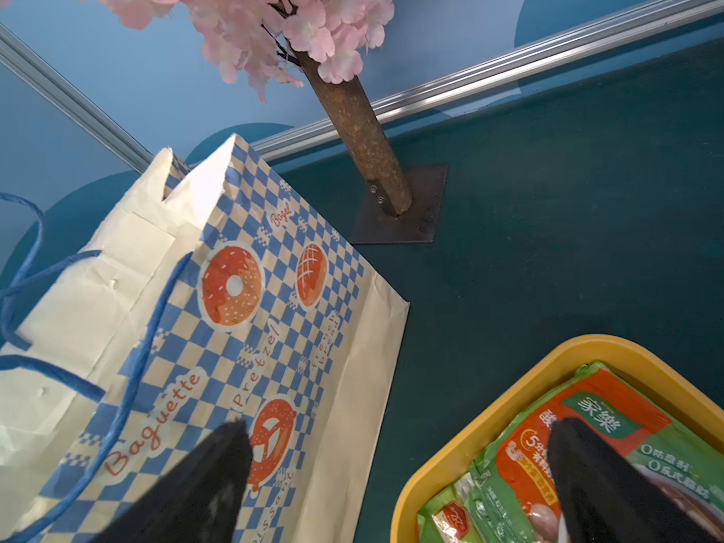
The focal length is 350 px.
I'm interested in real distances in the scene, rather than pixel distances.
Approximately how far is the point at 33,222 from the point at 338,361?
675 mm

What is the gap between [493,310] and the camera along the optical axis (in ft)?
1.299

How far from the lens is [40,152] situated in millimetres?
682

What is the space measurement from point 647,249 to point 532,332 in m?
0.147

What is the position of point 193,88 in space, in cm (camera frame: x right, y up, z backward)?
(-31.0, 32.1, -66.1)

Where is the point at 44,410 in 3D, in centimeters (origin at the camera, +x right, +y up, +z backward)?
(-21.2, -8.7, -25.9)

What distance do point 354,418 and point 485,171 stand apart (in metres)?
0.375

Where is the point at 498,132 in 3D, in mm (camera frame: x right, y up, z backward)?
(226, 212, -541)

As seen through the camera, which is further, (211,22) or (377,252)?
(377,252)

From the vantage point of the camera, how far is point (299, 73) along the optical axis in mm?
347

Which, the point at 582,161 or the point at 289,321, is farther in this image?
the point at 582,161

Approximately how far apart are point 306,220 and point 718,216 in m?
0.418

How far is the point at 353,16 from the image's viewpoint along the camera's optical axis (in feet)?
0.923

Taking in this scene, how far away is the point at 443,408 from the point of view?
1.216ft

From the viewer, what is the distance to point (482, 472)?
0.919ft

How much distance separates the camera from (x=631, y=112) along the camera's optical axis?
0.438 meters

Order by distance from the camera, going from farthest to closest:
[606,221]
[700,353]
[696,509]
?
[606,221]
[700,353]
[696,509]

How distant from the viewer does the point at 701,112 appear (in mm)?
389

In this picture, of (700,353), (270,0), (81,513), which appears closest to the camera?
(81,513)

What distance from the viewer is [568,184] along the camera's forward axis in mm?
432

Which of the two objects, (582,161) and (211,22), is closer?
(211,22)

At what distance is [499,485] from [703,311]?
0.796ft

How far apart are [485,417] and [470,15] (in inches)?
19.30
